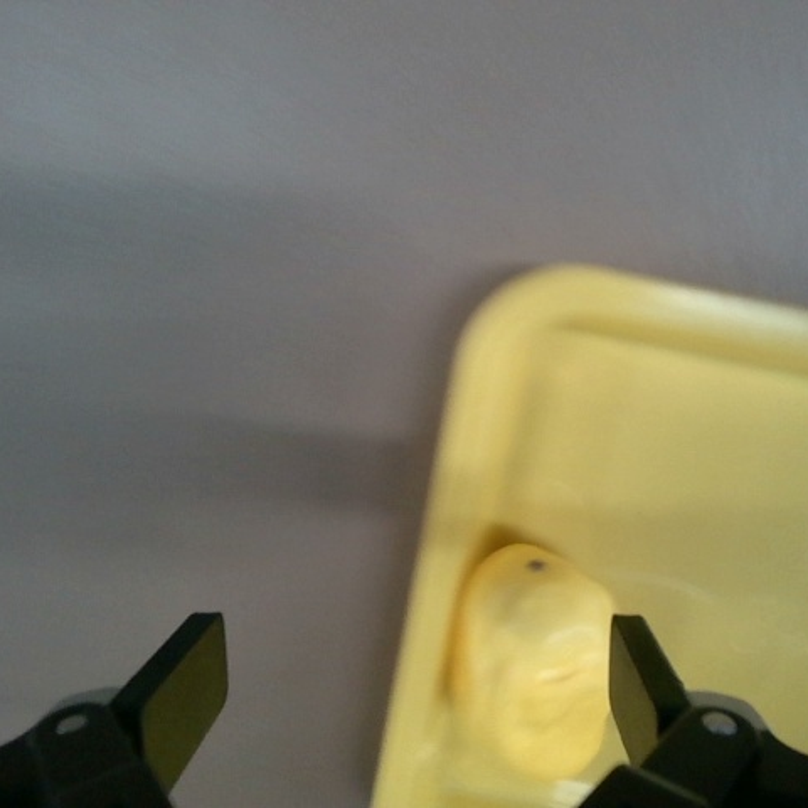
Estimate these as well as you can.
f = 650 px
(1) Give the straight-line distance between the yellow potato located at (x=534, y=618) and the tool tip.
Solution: 8.5 centimetres
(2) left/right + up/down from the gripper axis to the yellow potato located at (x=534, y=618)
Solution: right by 3.8 centimetres; down by 2.0 centimetres
